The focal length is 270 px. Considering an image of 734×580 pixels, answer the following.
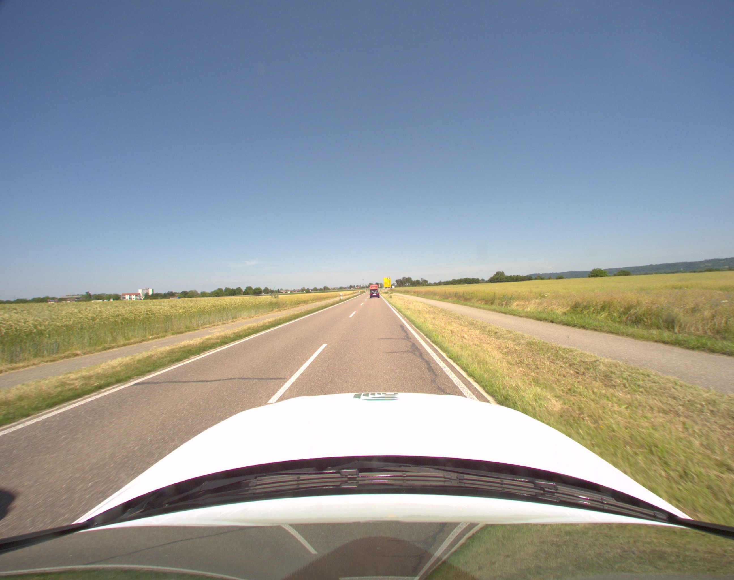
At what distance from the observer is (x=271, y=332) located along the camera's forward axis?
10.7 m

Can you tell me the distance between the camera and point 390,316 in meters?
15.3

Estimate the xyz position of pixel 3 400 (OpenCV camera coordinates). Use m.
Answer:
(-2.48, 0.75, 1.85)

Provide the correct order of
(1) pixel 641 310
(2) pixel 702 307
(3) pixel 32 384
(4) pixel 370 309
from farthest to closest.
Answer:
(4) pixel 370 309
(1) pixel 641 310
(2) pixel 702 307
(3) pixel 32 384

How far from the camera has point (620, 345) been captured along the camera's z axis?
7.25m

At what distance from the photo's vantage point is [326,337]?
8844 millimetres

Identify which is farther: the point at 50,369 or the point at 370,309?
the point at 370,309

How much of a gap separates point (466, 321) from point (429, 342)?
597 centimetres

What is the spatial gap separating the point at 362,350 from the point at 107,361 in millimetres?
5015

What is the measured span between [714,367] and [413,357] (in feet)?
18.5

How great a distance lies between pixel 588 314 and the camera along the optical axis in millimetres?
11907

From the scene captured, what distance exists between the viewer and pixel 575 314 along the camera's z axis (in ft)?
40.9

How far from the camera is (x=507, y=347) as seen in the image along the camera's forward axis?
23.6 ft

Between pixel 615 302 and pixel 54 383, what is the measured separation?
1536cm

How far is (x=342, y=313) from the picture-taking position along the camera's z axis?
1851cm

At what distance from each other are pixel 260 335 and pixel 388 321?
5861 millimetres

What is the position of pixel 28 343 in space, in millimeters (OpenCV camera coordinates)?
(-2920, 463, 2333)

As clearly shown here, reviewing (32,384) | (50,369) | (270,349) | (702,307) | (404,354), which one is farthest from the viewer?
(702,307)

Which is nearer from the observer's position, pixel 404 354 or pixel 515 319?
pixel 404 354

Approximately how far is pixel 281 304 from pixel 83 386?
105 ft

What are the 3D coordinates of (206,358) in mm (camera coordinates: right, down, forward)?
(-3968, 1665, 6580)

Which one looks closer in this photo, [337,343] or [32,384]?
[32,384]

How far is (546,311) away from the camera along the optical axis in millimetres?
14591
